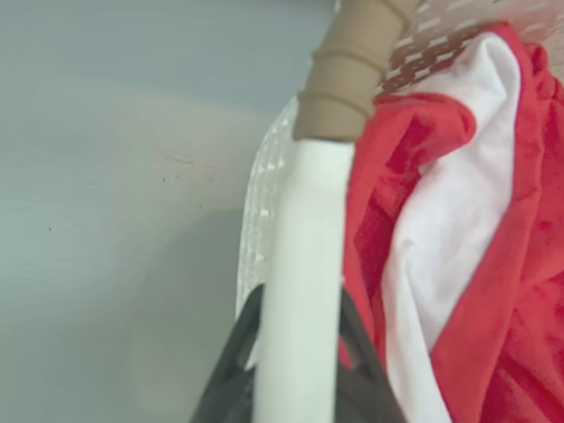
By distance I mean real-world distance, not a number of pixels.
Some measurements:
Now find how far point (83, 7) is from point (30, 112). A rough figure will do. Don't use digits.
nine centimetres

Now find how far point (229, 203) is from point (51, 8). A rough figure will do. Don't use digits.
twenty centimetres

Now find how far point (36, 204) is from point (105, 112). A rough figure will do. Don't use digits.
nine centimetres

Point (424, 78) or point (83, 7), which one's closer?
point (424, 78)

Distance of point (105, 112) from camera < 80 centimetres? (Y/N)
Y

